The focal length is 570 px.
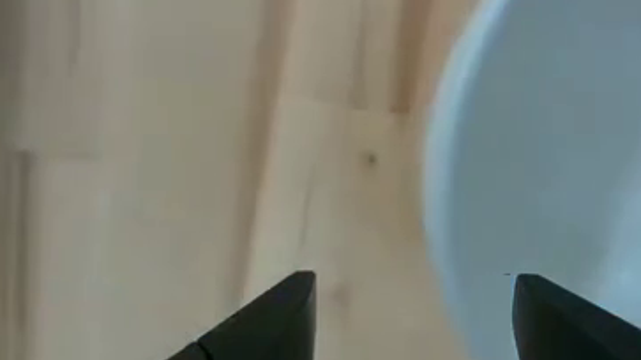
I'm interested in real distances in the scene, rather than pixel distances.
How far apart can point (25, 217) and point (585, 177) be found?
18.7 cm

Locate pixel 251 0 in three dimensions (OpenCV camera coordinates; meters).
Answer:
(-0.020, -0.054, 0.177)

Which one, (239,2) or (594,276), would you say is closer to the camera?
(239,2)

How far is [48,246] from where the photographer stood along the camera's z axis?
183 mm

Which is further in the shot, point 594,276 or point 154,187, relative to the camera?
point 594,276

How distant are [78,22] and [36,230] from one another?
6.4 centimetres

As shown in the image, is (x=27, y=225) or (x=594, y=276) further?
(x=594, y=276)

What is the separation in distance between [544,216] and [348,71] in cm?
8.8

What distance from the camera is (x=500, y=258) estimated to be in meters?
0.203

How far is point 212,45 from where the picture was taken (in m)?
0.178

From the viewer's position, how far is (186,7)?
0.175 meters

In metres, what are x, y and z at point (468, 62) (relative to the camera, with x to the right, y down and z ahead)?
(0.049, -0.039, 0.187)

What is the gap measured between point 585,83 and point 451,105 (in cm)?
5.0

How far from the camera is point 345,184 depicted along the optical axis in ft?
0.625

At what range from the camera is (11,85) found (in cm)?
17.4

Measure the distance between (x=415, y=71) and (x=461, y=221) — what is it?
55 mm

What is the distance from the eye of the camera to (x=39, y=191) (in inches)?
7.07

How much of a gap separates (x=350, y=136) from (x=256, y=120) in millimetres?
30

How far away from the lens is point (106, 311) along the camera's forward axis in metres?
0.189

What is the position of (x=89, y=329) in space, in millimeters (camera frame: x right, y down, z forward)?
(-74, 48, 189)

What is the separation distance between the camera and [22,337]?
0.613 ft
